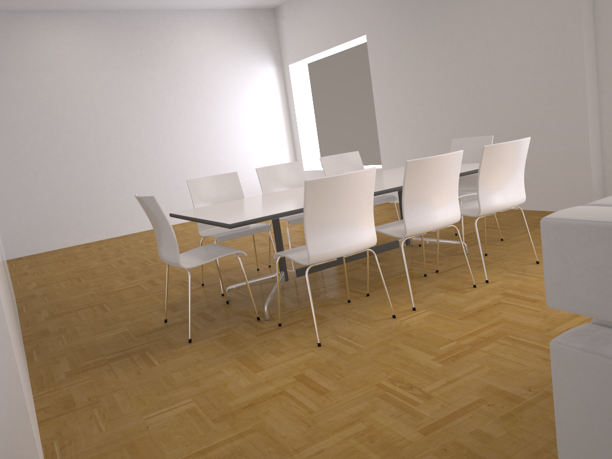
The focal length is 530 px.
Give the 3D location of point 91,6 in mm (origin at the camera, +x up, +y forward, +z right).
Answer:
(3166, 7908, -3207)

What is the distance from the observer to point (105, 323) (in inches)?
156

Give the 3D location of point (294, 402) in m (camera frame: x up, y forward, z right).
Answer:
(-0.82, 2.36, -0.05)

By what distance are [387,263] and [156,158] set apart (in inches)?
215

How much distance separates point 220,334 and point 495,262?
7.04ft

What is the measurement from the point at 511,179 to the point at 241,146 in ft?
21.2

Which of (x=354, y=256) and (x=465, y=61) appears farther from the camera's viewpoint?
(x=465, y=61)

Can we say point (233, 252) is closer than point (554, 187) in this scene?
Yes

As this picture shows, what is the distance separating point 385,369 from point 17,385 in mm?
1567

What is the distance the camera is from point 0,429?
1724mm

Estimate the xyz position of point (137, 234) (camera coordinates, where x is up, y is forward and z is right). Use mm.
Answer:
(-257, 8423, -2684)

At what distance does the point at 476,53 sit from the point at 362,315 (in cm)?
401

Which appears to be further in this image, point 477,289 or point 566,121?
point 566,121

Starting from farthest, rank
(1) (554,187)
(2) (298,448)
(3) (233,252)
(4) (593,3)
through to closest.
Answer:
1. (1) (554,187)
2. (4) (593,3)
3. (3) (233,252)
4. (2) (298,448)

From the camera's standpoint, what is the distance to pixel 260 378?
8.69 feet

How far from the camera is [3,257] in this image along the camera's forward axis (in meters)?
4.07

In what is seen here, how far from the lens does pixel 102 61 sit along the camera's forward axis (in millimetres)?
8233

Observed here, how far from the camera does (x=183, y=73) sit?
8883mm

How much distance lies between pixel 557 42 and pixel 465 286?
3.04 meters

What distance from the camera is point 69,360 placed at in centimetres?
328

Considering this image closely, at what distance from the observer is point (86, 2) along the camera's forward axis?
25.2 feet

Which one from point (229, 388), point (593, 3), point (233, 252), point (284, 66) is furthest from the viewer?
point (284, 66)

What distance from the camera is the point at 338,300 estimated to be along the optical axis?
3681 mm
